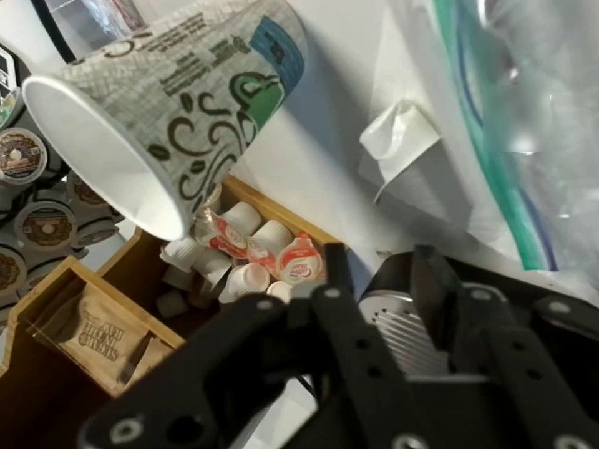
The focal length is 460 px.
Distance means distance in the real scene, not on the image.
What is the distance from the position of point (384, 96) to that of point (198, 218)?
0.752 ft

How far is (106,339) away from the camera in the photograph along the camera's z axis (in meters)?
0.327

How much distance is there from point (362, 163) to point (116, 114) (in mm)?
144

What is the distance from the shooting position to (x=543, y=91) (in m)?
0.177

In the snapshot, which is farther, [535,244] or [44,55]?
[44,55]

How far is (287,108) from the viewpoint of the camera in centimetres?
28.1

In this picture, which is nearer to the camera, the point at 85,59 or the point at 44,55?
the point at 85,59

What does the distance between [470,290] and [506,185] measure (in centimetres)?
10.1

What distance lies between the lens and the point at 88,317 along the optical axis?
1.100 feet

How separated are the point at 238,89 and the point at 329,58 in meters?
0.052

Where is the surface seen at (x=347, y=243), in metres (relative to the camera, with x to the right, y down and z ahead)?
(0.038, 0.015, 0.359)

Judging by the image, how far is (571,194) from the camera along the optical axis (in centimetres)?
20.0

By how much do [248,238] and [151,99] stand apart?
0.202 m

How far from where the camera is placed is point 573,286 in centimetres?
23.4

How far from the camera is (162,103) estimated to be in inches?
7.61

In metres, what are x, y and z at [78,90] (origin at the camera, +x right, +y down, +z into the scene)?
(-0.088, -0.054, 0.182)

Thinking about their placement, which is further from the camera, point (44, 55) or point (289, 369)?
point (44, 55)

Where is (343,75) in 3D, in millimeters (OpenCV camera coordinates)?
(22, -76, 235)

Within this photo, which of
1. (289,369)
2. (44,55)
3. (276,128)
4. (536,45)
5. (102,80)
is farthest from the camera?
(44,55)

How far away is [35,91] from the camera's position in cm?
18.9

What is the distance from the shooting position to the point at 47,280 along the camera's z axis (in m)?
0.332

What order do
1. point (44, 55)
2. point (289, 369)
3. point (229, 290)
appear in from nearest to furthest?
point (289, 369), point (229, 290), point (44, 55)
